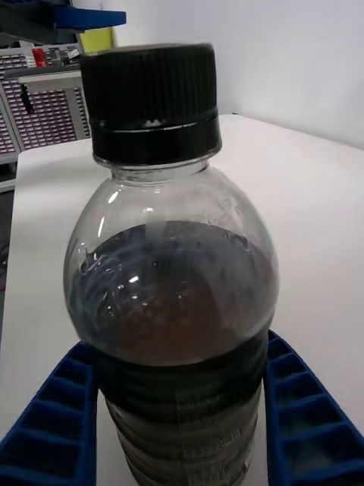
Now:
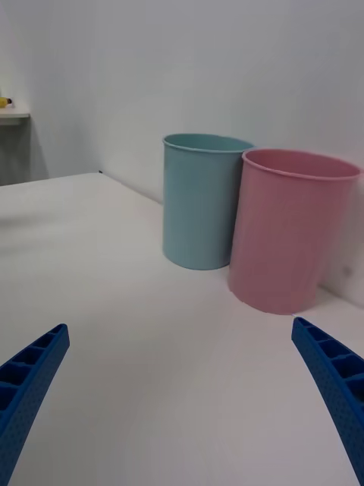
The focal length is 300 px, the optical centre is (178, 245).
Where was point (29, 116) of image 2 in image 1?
hidden
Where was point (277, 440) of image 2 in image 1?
out of view
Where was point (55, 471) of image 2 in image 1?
out of view
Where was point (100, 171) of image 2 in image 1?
[234, 113]
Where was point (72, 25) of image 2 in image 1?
out of view
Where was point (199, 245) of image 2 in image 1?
out of view
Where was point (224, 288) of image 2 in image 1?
out of view
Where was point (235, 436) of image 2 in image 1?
out of view
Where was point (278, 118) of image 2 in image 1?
out of view
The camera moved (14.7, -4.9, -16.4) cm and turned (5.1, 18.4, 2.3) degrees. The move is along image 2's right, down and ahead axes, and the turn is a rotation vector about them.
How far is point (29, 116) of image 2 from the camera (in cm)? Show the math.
In image 1: hidden, so can't triangulate
Depth by eye ≈ 150.1 cm
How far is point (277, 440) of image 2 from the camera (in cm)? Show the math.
In image 1: out of view, so can't triangulate
Depth by eye ≈ 29.7 cm
